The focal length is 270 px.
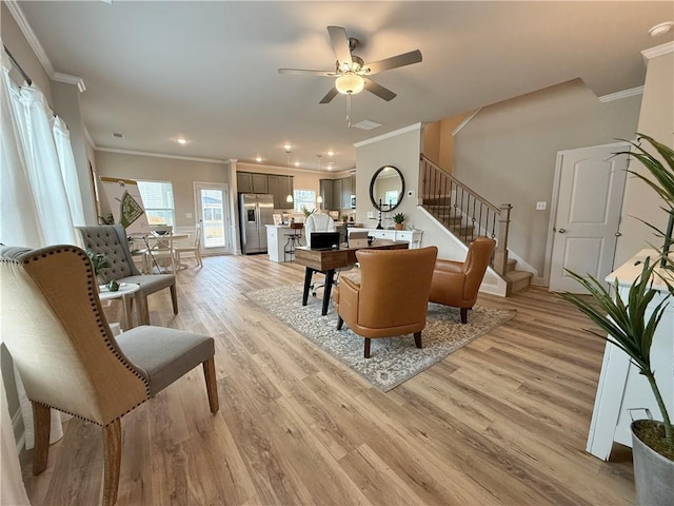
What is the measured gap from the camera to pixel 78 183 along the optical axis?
3045mm

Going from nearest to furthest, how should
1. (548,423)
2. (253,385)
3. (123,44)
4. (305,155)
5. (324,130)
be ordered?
1. (548,423)
2. (253,385)
3. (123,44)
4. (324,130)
5. (305,155)

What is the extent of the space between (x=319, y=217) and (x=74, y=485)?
399 cm

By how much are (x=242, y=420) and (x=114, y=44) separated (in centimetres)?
334

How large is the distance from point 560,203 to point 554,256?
2.57 ft

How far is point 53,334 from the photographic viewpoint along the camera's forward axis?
0.93m

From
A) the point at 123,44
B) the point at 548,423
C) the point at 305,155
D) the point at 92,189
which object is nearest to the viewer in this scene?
the point at 548,423

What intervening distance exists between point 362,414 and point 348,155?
21.9 feet

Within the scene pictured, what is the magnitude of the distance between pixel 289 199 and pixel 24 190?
22.6 ft

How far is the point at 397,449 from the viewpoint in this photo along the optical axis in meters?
1.35

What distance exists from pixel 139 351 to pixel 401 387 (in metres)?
1.58

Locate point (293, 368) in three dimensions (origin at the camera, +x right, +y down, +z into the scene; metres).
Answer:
(-0.34, 0.89, 2.06)

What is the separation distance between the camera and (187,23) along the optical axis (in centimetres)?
214

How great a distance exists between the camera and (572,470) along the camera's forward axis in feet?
4.04

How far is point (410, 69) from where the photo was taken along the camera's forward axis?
2887 millimetres

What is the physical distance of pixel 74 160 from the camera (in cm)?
308

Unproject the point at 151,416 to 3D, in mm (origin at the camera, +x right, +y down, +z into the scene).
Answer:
(-1106, 975, 1583)

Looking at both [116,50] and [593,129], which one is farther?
[593,129]

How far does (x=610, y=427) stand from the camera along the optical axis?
4.09 feet

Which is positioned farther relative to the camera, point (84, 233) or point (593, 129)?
point (593, 129)

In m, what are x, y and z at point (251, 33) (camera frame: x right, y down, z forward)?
(-0.73, -1.88, 2.28)

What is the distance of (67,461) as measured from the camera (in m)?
1.28

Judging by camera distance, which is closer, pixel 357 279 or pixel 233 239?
pixel 357 279
